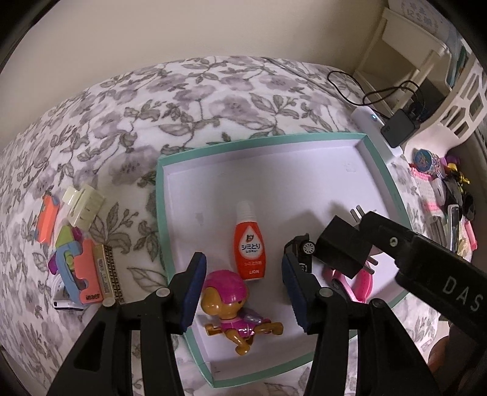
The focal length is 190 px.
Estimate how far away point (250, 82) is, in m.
0.283
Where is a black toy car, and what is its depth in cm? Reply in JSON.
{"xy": [300, 246], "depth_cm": 15.7}
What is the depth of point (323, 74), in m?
0.335
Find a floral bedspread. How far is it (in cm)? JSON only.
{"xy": [105, 138], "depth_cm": 21.6}
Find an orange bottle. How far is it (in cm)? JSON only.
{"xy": [249, 252], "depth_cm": 16.2}
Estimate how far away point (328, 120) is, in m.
0.266
